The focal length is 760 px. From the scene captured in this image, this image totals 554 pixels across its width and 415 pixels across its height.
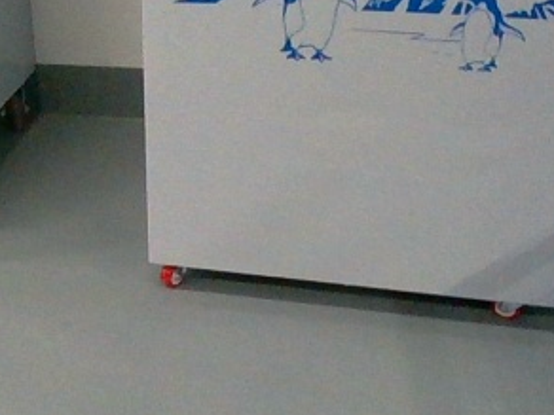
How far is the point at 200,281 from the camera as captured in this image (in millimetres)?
1002

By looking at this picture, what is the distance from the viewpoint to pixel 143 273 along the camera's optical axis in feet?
3.29

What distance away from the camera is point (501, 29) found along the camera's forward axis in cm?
77.5

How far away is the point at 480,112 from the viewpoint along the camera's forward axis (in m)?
0.82

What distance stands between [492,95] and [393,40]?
0.386 ft

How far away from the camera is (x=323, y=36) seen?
0.79m

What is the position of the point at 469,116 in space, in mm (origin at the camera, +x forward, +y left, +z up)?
(821, -199, 94)

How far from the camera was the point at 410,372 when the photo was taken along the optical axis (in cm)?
88.7

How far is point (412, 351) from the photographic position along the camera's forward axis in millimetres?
922

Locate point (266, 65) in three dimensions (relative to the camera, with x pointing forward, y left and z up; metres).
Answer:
(0.809, 0.013, 0.149)

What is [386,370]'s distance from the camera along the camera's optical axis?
2.905 feet

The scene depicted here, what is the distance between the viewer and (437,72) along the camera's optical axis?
80.1 cm

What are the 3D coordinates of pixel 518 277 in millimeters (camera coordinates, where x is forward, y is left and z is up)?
(911, -279, -83)
